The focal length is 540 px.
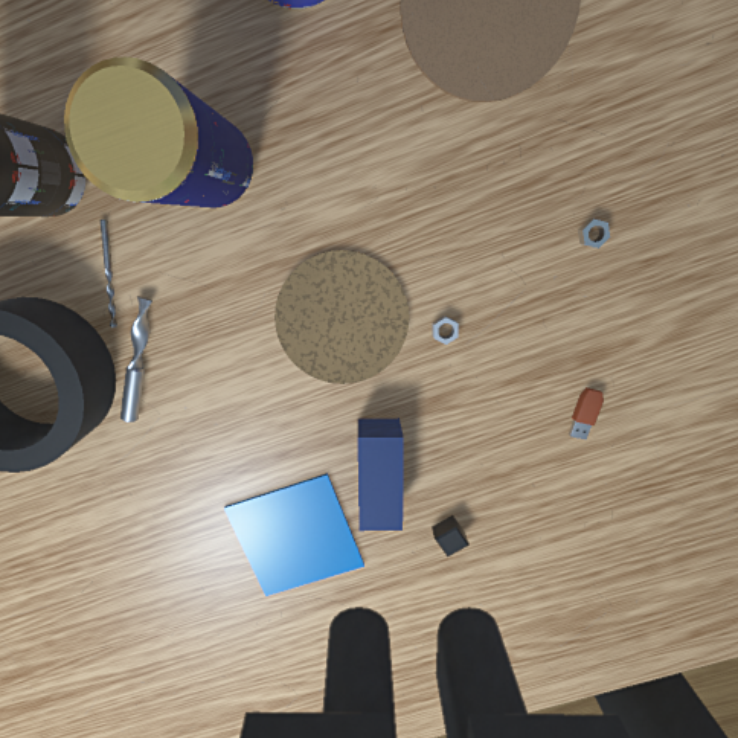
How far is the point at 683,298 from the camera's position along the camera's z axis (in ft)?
1.222

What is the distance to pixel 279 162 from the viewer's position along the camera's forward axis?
34.3cm

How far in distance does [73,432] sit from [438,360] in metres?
0.242

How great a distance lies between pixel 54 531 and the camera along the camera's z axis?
1.337 feet

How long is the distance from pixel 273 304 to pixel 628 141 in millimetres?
245

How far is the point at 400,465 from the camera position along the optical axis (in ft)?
1.184

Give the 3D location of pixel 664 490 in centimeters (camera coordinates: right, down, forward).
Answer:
(21.8, 9.0, 41.0)

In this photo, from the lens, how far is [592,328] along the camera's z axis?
0.376m

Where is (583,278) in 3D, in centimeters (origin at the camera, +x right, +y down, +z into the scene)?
(14.1, -6.0, 36.7)

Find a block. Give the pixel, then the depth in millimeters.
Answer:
(380, 473), 362 millimeters

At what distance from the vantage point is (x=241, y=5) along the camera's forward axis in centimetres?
32.0

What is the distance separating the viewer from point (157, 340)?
0.371m

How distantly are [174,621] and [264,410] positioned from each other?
19.9 centimetres

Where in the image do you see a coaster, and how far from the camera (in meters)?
(342, 316), 0.366 meters

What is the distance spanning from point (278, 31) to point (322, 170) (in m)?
0.080

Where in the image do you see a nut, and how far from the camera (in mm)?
(452, 334), 369 mm

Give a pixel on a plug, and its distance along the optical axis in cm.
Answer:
(586, 412), 38.3 cm

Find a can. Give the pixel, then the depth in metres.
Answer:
(153,137), 0.214 metres

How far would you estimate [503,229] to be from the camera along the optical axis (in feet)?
1.173

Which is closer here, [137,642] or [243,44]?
[243,44]

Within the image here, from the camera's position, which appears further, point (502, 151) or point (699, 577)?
point (699, 577)

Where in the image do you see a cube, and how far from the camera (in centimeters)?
(450, 535), 39.5 centimeters

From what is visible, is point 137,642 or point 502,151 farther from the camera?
point 137,642
